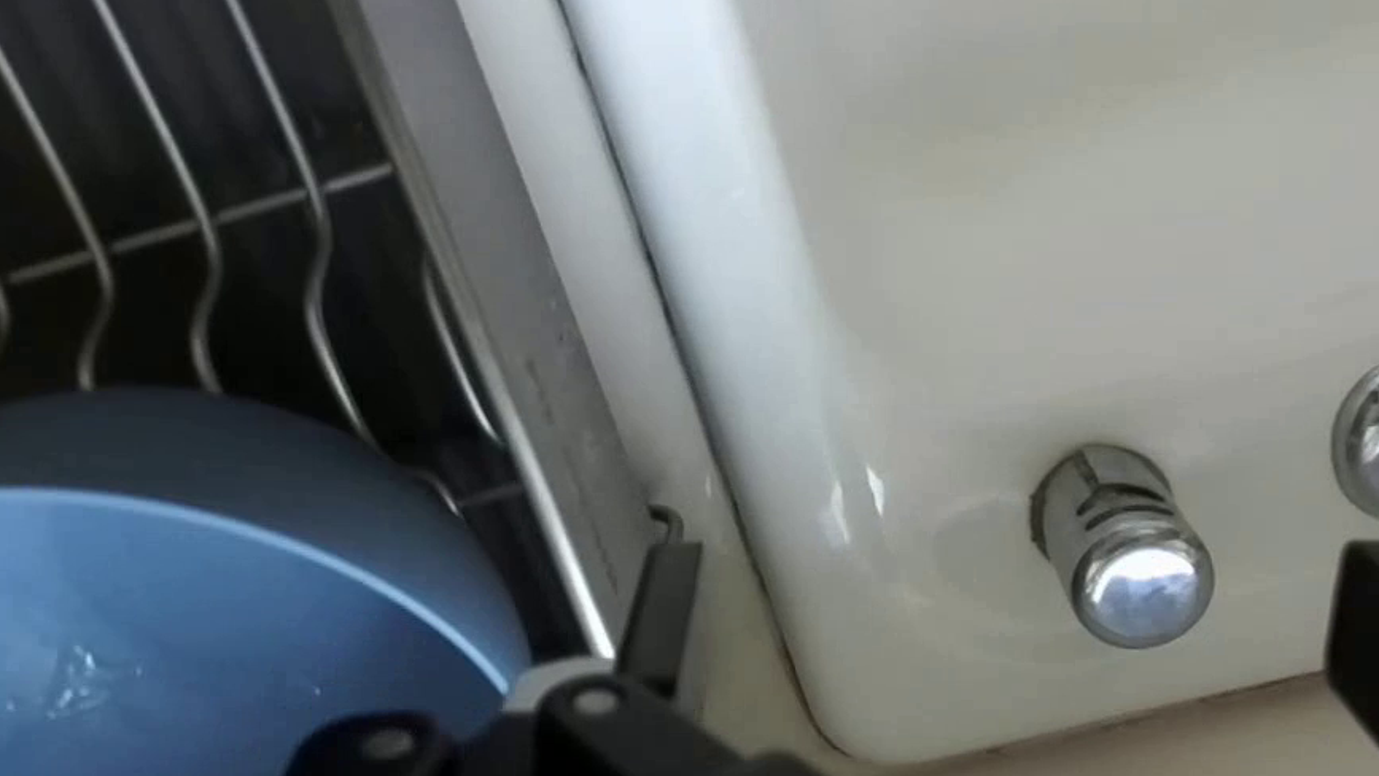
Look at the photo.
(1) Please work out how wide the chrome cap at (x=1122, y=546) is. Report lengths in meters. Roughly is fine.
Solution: 0.04 m
